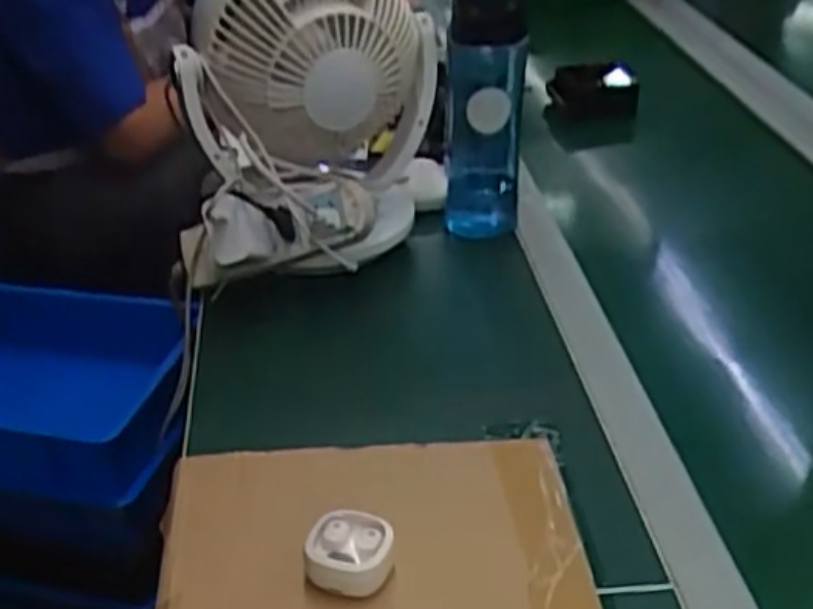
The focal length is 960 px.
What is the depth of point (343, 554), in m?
0.545
